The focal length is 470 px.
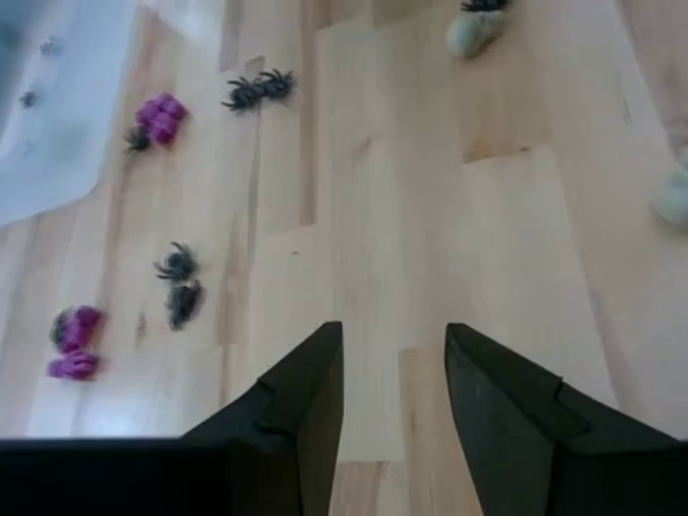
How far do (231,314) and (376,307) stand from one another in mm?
90

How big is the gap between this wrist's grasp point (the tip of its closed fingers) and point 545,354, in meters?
0.11

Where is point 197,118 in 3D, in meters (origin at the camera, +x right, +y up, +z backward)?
(-0.111, 0.106, -0.354)

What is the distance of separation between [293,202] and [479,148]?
112 mm

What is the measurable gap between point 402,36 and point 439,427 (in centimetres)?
23.4

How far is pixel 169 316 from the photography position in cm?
29.0

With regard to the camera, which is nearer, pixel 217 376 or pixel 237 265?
pixel 217 376

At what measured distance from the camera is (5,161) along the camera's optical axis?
0.33m

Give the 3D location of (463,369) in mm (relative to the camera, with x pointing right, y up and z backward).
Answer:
(24, -22, -91)

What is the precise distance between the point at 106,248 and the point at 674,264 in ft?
1.14

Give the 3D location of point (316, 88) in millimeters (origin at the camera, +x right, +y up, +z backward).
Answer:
(-18, 113, -310)

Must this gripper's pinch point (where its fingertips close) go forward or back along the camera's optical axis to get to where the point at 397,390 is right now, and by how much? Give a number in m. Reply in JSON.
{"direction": "forward", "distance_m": 0.103}

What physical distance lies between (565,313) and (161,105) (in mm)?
325

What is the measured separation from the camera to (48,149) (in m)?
0.34

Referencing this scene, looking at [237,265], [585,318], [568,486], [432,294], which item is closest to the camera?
[568,486]

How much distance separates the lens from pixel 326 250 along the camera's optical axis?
25.9cm

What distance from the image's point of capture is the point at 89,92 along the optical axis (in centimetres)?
43.5

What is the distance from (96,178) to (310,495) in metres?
0.38

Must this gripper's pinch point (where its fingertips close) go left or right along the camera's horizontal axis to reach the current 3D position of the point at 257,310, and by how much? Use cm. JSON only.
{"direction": "left", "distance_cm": 6.1}

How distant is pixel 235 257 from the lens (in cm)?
28.5

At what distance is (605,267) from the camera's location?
0.19 metres

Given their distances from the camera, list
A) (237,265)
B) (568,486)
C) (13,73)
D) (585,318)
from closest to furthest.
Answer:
(568,486)
(585,318)
(237,265)
(13,73)

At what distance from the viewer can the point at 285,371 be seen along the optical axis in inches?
3.08

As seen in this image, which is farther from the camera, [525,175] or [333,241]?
[333,241]

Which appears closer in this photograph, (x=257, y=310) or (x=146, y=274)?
(x=257, y=310)

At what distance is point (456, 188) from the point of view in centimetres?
23.8

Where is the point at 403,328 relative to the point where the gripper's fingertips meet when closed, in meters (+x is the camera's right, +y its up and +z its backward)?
(0.016, -0.014, -0.113)
